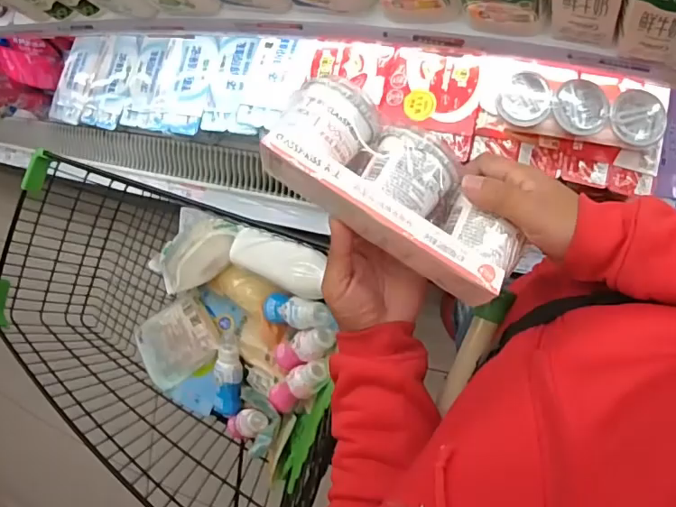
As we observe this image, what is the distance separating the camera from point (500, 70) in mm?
686

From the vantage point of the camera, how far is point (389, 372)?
445 millimetres

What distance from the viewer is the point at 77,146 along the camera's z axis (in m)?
1.224

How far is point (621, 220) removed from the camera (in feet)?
1.157

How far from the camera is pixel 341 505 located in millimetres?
433

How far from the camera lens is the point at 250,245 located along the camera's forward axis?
902 mm

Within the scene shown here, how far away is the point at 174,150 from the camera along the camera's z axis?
1.175 meters

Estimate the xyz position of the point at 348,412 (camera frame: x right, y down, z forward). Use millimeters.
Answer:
(7, 135, 460)

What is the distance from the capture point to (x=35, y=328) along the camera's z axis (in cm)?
98.2

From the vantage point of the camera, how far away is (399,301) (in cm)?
46.2
